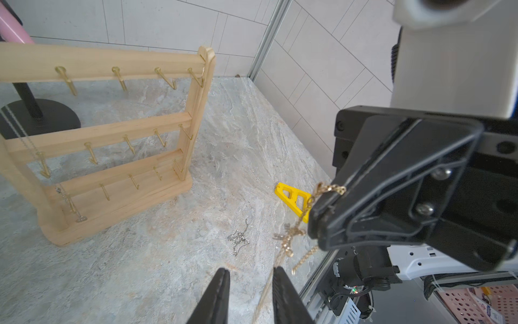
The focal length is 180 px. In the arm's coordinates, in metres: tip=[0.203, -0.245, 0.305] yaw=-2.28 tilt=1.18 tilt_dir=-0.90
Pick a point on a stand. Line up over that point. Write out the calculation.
Stand: pixel (112, 137)
Where the gripper would land: (177, 308)
Offset right in the image ≈ -0.137 m
Offset up in the image ≈ 0.151 m
Image right, in the arm's axes = (cos(yaw), sin(yaw)) = (cos(-2.28), sin(-2.28)) = (-0.651, -0.759)
Image up, in the arm's axes = (-sin(yaw), cos(yaw)) = (0.759, -0.651)
Move = offset right · image right + offset up · image up = -0.137 · (-0.651, -0.759) + 0.151 · (0.759, -0.651) = (0.204, 0.006) m
Goal = tip + move = (0.203, -0.245) + (0.204, 0.006) = (0.407, -0.239) m
Length of the move = √(0.204² + 0.006²) = 0.204 m
Lined up already (within 0.02 m)? 0.204 ≥ 0.02, so no
